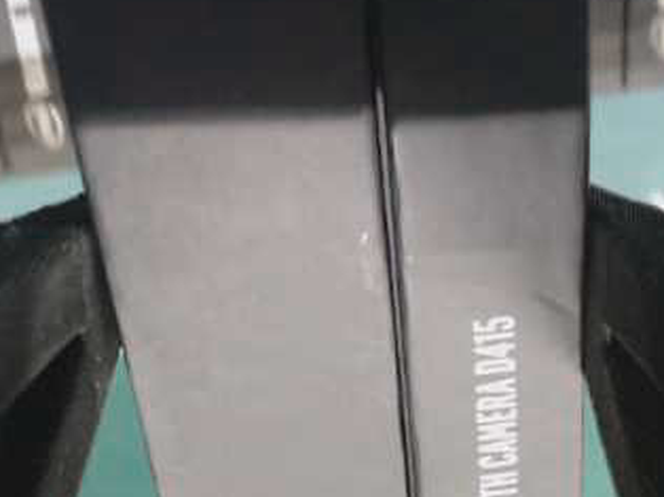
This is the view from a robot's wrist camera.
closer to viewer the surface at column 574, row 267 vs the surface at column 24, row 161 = the surface at column 574, row 267
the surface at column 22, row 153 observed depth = 32.7 centimeters
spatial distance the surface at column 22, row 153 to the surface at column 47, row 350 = 20.1 centimeters
